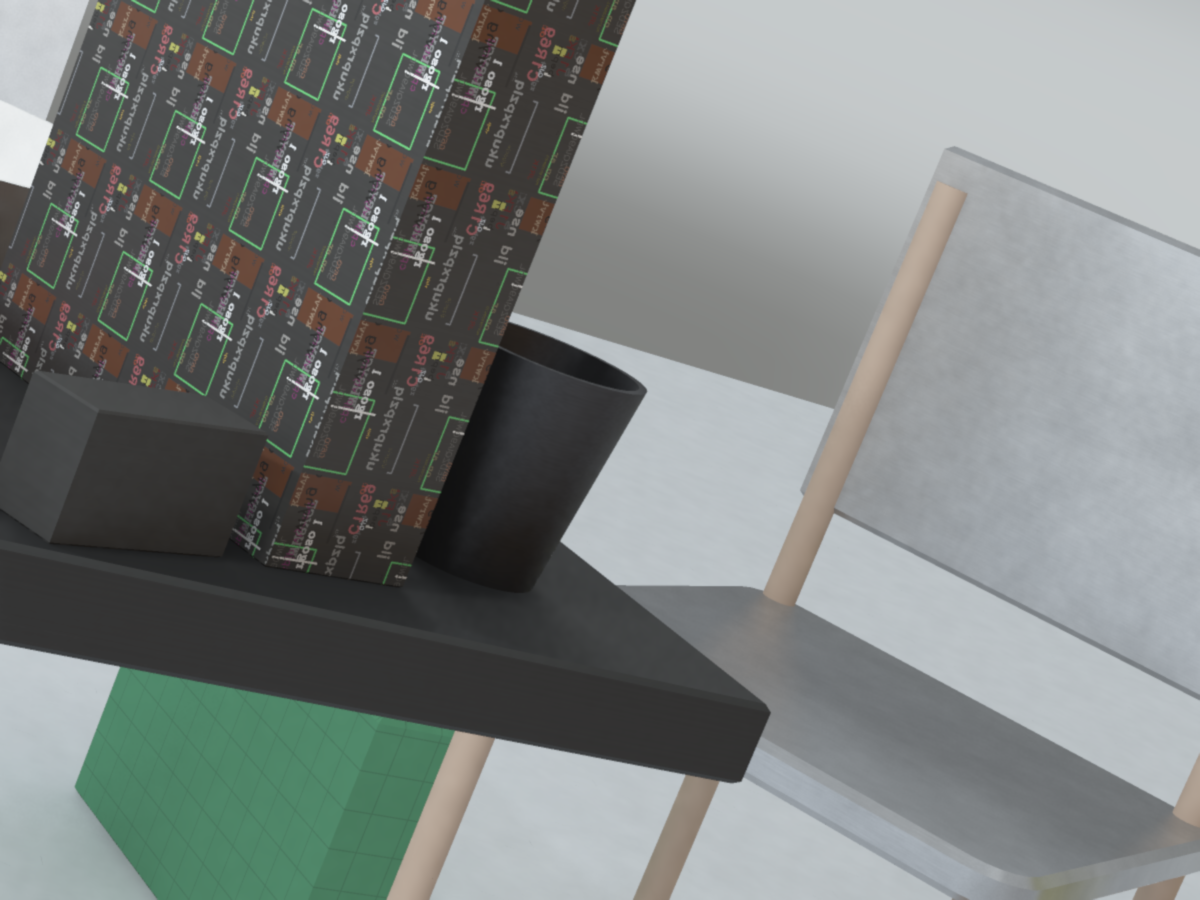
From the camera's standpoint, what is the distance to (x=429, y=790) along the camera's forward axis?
218.7cm

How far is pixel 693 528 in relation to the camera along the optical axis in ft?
15.981

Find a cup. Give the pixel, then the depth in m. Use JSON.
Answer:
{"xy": [527, 459], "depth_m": 0.911}

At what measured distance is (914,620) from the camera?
4.855m

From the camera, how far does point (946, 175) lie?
7.153ft

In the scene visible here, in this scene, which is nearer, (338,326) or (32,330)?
(338,326)

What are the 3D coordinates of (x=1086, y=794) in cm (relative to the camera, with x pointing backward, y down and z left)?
(-200.4, 25.0, -35.4)

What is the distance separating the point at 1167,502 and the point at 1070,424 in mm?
98

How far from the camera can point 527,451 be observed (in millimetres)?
910

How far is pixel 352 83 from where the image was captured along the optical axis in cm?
84.8

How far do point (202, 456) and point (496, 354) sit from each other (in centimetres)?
13.1

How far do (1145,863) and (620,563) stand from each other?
8.173 feet

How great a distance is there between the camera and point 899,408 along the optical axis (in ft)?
7.190

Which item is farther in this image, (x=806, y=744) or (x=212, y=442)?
(x=806, y=744)

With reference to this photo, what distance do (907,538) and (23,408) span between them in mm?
1456

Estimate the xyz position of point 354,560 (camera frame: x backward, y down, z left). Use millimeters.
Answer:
(-864, 35, 77)

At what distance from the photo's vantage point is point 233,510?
828 mm

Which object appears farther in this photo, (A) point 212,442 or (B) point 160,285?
(B) point 160,285
